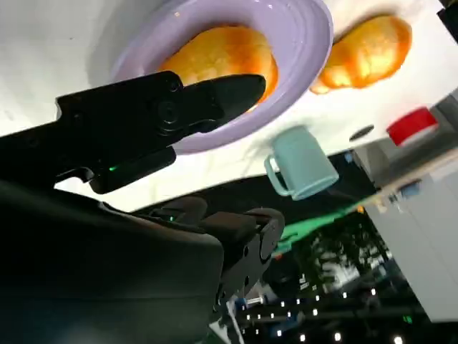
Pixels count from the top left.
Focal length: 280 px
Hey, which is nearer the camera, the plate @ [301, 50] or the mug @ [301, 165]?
plate
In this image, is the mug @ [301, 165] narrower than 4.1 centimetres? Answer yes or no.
No
